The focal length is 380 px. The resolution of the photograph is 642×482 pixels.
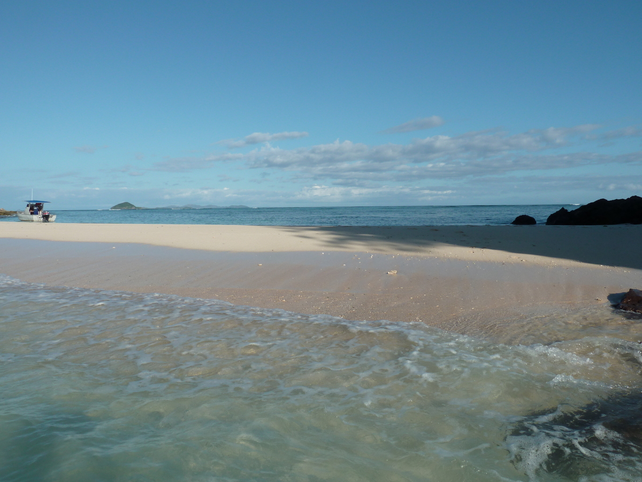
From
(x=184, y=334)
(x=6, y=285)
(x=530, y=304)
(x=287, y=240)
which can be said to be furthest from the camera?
(x=287, y=240)

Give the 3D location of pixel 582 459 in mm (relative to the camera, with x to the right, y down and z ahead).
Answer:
(1384, 1157, 2021)

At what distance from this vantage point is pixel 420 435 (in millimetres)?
2240

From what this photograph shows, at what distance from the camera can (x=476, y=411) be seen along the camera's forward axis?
250 centimetres

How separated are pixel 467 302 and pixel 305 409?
3208mm

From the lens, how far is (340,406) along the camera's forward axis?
2.54m

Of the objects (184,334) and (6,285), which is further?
(6,285)

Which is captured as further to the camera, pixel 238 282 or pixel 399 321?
pixel 238 282

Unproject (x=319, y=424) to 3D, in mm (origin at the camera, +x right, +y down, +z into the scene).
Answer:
(-11, 1122, 2338)

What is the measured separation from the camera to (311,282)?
617 centimetres

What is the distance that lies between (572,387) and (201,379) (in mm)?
2750

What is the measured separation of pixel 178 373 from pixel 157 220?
1436 inches

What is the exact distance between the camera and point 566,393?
2.71m

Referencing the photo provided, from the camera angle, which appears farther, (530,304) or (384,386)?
(530,304)

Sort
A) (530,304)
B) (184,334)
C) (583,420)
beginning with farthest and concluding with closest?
(530,304)
(184,334)
(583,420)

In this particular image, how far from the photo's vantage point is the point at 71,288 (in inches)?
233

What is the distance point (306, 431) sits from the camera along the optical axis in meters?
2.27

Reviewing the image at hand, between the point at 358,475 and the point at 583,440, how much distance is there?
1.34 m

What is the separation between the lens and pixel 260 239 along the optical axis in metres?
11.0

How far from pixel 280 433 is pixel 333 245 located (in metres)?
7.90

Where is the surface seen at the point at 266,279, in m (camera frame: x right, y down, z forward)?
(-0.92, 0.65, 6.39)

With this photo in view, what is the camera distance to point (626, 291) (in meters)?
5.43

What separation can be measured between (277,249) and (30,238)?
381 inches
